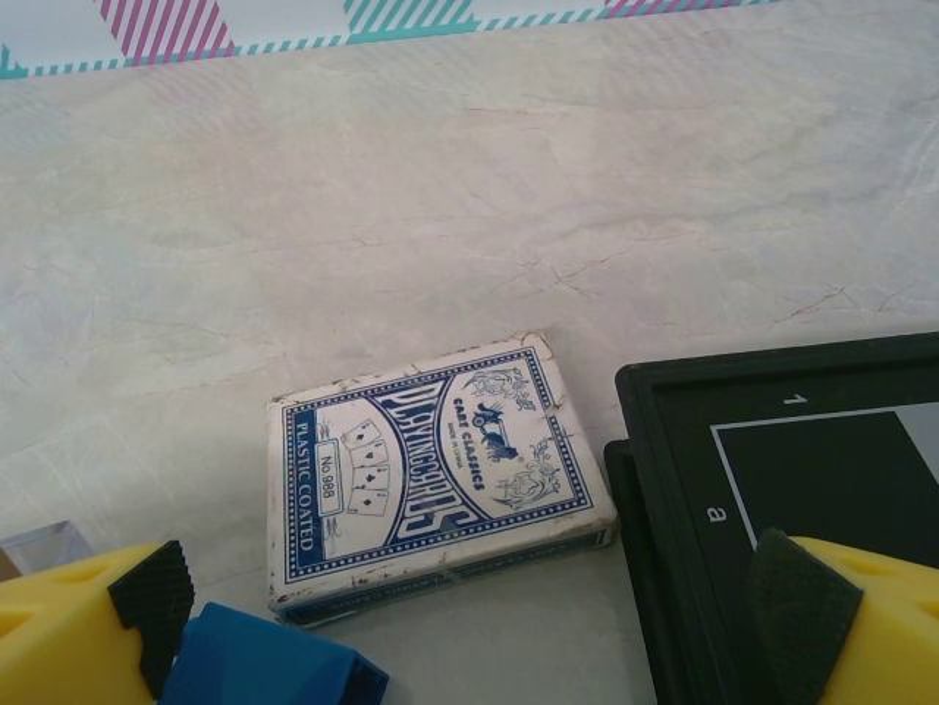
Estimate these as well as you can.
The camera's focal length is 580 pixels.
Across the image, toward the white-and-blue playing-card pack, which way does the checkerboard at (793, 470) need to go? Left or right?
left
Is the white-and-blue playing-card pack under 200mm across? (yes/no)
yes
